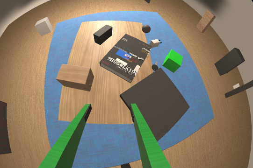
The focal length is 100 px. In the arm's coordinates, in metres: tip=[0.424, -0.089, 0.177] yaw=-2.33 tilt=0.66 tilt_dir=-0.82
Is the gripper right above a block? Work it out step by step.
Block: pixel (75, 77)
Spot straight below the gripper: (111, 114)
Offset right in the picture ≈ -0.097 m
Offset up in the picture ≈ 0.092 m
Picture right, in the arm's axes = (cos(yaw), sin(yaw)) = (cos(-2.33), sin(-2.33)) = (-0.688, -0.725)
Picture up, in the arm's axes = (-sin(yaw), cos(yaw)) = (0.725, -0.688)
Move = offset right × picture right + offset up × picture up = -0.097 × (-0.688, -0.725) + 0.092 × (0.725, -0.688) = (0.133, 0.007) m
New position = tip + move = (0.424, -0.089) + (0.133, 0.007) = (0.557, -0.082) m
Distance to move = √(0.133² + 0.007²) = 0.133 m
Lined up (within 0.02 m)? 0.133 ≥ 0.02, so no
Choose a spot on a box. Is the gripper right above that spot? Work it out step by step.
Box: pixel (157, 102)
Spot straight below the gripper: (111, 114)
Offset right in the picture ≈ 0.139 m
Offset up in the picture ≈ 0.028 m
Picture right, in the arm's axes = (cos(yaw), sin(yaw)) = (cos(-2.33), sin(-2.33)) = (-0.688, -0.725)
Picture up, in the arm's axes = (-sin(yaw), cos(yaw)) = (0.725, -0.688)
Move = offset right × picture right + offset up × picture up = 0.139 × (-0.688, -0.725) + 0.028 × (0.725, -0.688) = (-0.075, -0.120) m
New position = tip + move = (0.424, -0.089) + (-0.075, -0.120) = (0.349, -0.209) m
Distance to move = √((-0.075)² + (-0.120)²) = 0.142 m
Lined up (within 0.02 m)? 0.142 ≥ 0.02, so no
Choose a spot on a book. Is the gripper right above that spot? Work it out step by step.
Book: pixel (126, 57)
Spot straight below the gripper: (111, 114)
Offset right in the picture ≈ 0.051 m
Offset up in the picture ≈ 0.183 m
Picture right, in the arm's axes = (cos(yaw), sin(yaw)) = (cos(-2.33), sin(-2.33)) = (-0.688, -0.725)
Picture up, in the arm's axes = (-sin(yaw), cos(yaw)) = (0.725, -0.688)
Move = offset right × picture right + offset up × picture up = 0.051 × (-0.688, -0.725) + 0.183 × (0.725, -0.688) = (0.098, -0.163) m
New position = tip + move = (0.424, -0.089) + (0.098, -0.163) = (0.522, -0.252) m
Distance to move = √(0.098² + (-0.163)²) = 0.190 m
Lined up (within 0.02 m)? 0.190 ≥ 0.02, so no
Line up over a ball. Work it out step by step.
Ball: pixel (146, 28)
Spot straight below the gripper: (111, 114)
Offset right in the picture ≈ 0.151 m
Offset up in the picture ≈ 0.355 m
Picture right, in the arm's axes = (cos(yaw), sin(yaw)) = (cos(-2.33), sin(-2.33)) = (-0.688, -0.725)
Picture up, in the arm's axes = (-sin(yaw), cos(yaw)) = (0.725, -0.688)
Move = offset right × picture right + offset up × picture up = 0.151 × (-0.688, -0.725) + 0.355 × (0.725, -0.688) = (0.153, -0.354) m
New position = tip + move = (0.424, -0.089) + (0.153, -0.354) = (0.577, -0.443) m
Distance to move = √(0.153² + (-0.354)²) = 0.386 m
Lined up already (within 0.02 m)? 0.386 ≥ 0.02, so no
